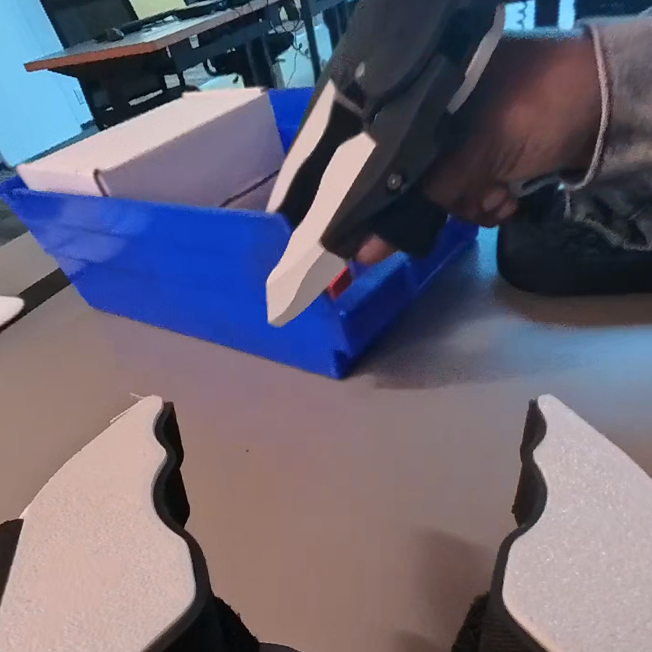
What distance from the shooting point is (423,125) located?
0.613 ft

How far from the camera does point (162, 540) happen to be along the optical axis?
7.7 centimetres

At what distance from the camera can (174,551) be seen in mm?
75

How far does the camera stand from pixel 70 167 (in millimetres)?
361

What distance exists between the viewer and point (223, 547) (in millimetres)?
213

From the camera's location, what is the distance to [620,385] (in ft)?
0.797

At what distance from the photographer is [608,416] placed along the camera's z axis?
0.228m

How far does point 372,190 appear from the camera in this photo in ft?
0.638

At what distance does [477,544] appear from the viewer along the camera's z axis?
18.6cm
